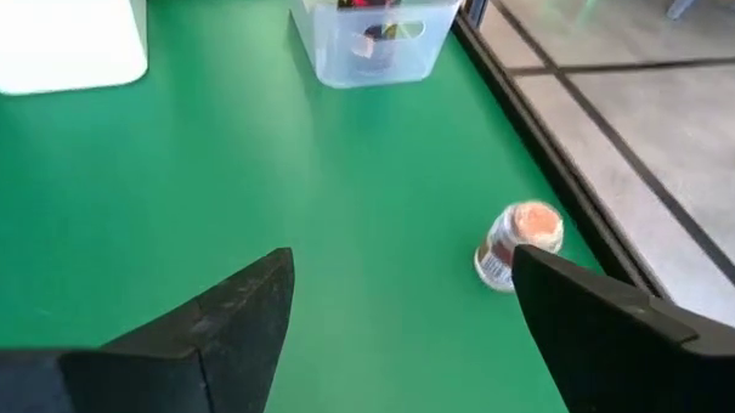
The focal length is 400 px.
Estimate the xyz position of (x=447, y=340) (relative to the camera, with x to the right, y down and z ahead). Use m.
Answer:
(0.050, 0.084, 0.247)

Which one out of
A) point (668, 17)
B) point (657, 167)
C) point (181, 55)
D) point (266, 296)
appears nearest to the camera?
point (266, 296)

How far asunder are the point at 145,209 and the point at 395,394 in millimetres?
212

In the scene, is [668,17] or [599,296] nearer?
[599,296]

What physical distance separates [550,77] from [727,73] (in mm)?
1033

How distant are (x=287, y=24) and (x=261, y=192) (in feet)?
0.828

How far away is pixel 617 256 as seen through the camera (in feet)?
0.928

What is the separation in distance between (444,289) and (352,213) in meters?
0.086

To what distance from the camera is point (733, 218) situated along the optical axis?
1465 millimetres

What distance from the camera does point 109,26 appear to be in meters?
0.315

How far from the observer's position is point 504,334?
254 millimetres

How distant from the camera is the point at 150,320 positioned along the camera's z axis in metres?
0.234

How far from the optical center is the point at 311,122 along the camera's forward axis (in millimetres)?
356

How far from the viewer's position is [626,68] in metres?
2.024

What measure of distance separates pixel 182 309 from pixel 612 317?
77mm

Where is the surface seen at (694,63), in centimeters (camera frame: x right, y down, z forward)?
(175.2, -76.5, 211.8)

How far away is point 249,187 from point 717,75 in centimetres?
269.3

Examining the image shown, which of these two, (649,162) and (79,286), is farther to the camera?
(649,162)

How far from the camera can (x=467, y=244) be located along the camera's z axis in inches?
11.54

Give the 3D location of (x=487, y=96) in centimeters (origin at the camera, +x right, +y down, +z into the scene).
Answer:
(12.4, -11.3, 40.7)

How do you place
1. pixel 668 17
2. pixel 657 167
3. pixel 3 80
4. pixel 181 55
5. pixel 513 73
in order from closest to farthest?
pixel 3 80, pixel 181 55, pixel 657 167, pixel 513 73, pixel 668 17

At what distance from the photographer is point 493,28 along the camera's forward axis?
2132mm
